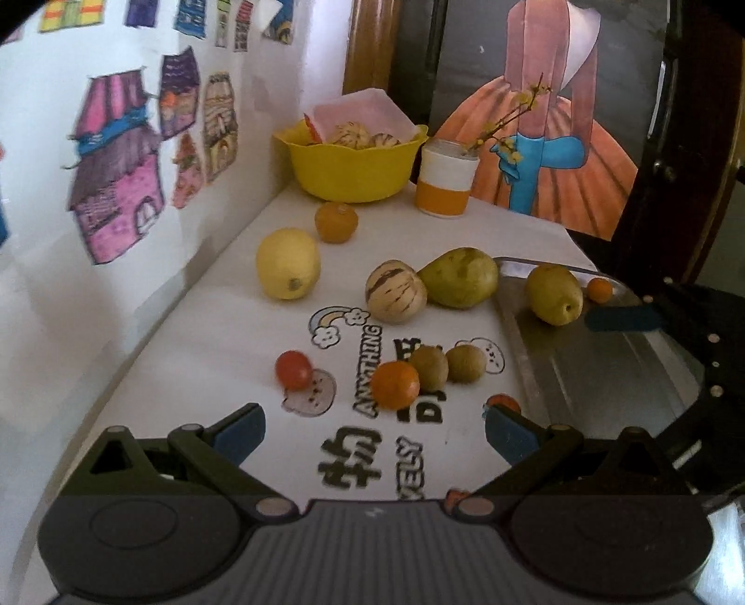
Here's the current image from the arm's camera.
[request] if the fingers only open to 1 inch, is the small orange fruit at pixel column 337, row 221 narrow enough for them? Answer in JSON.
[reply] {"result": false}
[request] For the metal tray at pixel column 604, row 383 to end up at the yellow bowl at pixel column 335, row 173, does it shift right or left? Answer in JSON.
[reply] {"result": "left"}
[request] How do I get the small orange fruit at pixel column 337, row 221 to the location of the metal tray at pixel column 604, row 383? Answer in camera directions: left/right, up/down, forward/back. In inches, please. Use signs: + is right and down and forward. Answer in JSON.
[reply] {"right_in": 9.1, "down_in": 6.2, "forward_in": -4.2}
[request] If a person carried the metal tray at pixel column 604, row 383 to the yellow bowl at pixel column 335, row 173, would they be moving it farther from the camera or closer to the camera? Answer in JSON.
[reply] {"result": "farther"}
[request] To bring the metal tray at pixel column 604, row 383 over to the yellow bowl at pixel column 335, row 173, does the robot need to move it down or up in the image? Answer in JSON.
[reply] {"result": "up"}
